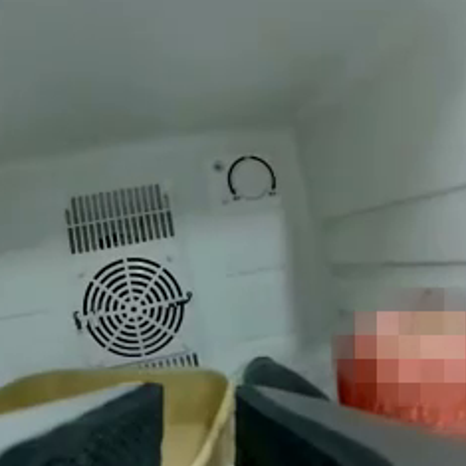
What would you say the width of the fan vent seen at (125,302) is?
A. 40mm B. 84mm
B

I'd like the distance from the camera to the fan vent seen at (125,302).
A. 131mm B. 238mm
B

